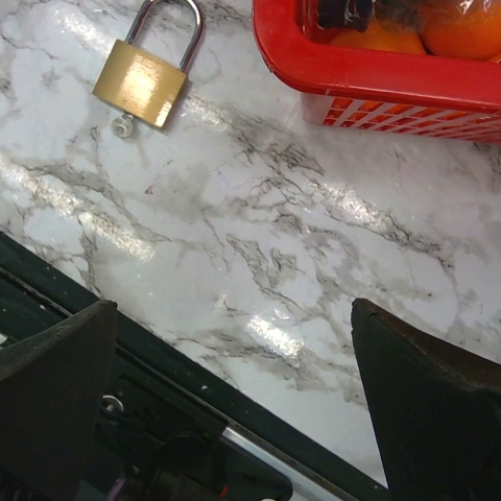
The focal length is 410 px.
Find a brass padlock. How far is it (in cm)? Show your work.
Pixel: (136, 82)
Edge pixels: (113, 48), (185, 81)
Apparent size = sqrt((185 - 113)^2 + (81 - 48)^2) = 79 px
Physical size ≈ 6.6 cm
Depth = focal length * physical size / apparent size = 410 * 6.6 / 79 = 34.3 cm
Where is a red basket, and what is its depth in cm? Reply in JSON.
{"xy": [432, 96], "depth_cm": 12.4}
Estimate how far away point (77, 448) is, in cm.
11.5
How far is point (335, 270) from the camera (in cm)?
36.7
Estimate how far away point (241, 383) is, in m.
0.383
